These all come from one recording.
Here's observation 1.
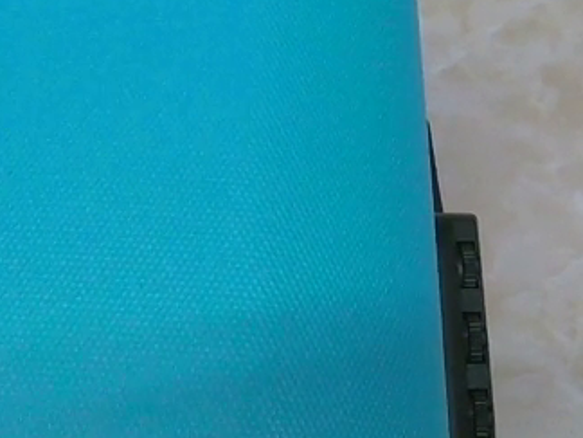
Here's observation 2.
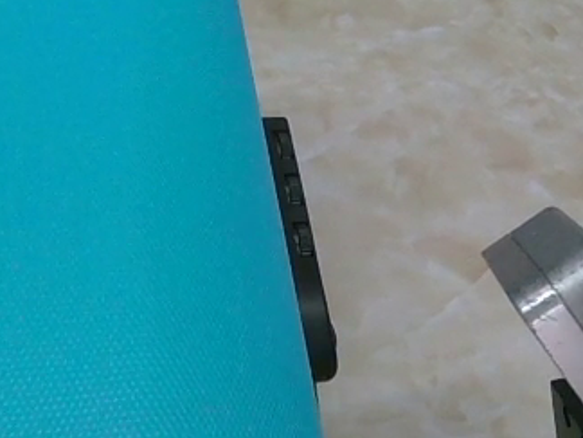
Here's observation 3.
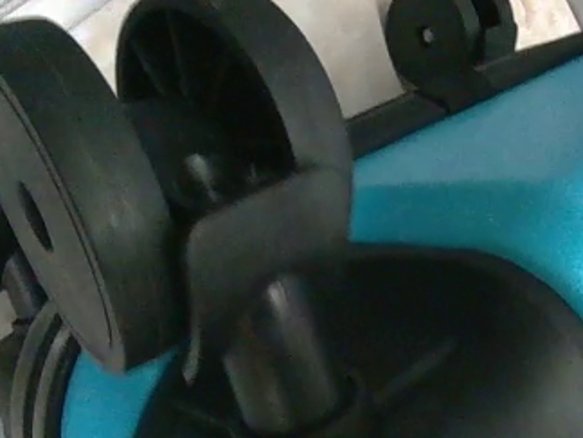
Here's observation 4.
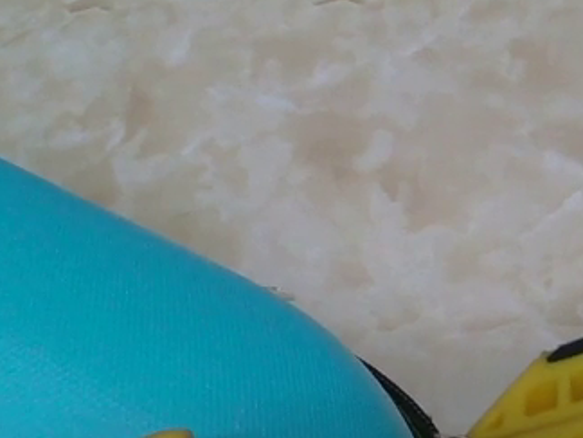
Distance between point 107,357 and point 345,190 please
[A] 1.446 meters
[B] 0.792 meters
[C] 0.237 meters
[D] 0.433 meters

C

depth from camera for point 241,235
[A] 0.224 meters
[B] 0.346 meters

B

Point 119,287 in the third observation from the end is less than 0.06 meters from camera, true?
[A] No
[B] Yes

A

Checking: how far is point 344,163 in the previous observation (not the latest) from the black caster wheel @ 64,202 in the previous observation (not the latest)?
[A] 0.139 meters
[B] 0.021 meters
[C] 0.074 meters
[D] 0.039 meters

D

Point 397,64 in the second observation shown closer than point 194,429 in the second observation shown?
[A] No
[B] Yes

A

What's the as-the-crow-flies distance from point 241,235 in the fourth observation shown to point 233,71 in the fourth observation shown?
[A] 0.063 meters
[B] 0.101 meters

B

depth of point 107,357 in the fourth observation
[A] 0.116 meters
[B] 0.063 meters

A

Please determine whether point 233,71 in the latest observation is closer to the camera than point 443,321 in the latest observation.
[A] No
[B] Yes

A

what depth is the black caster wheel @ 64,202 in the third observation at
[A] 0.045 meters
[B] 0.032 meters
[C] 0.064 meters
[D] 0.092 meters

D

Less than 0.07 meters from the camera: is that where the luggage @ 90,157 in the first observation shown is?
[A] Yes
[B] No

B

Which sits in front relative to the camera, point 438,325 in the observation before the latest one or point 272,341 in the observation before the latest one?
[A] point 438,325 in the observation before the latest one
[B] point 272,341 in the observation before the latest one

B

